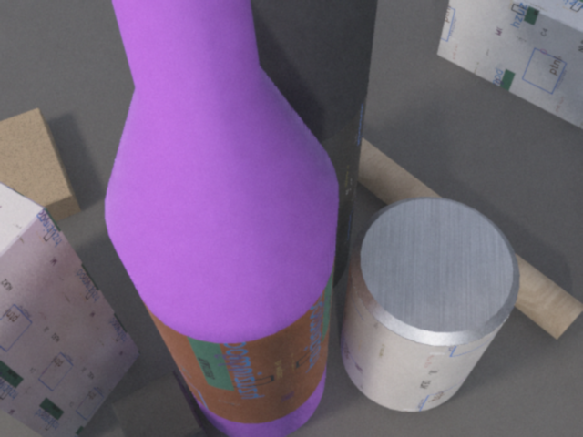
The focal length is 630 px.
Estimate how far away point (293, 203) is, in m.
0.179
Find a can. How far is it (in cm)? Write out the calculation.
Position in the image: (424, 300)
Endpoints: (351, 256), (487, 347)
Span in the image = √((487 - 351)² + (347 - 256)²) = 164 px
Real span ≈ 7.1 cm
Distance from the camera = focal length · real span / span in the image = 630 · 7.1 / 164 = 27.3 cm
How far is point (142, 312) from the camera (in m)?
0.385
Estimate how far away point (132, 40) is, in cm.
13.6
